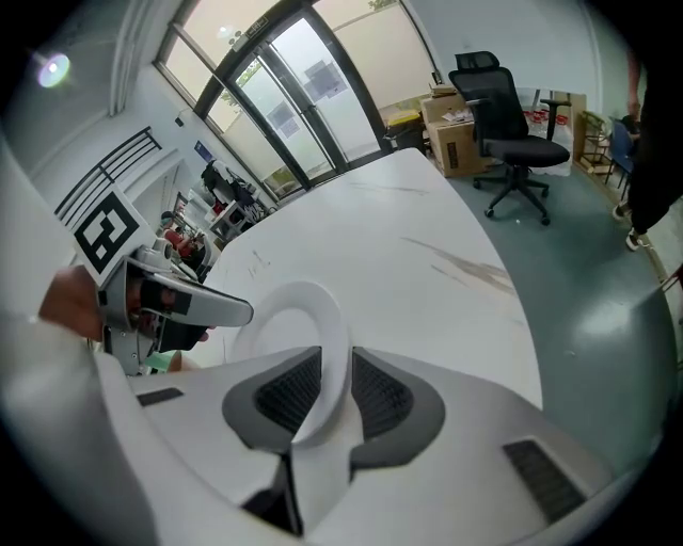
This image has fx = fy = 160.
Pixel (431, 209) is it farther from camera than pixel (415, 175)? (Y/N)
Answer:
N
How far is pixel (238, 138) from where the picture was taken (centimeters)?
Answer:
219.3
Camera distance of pixel (473, 350) (centimeters)?
Answer:
7.3
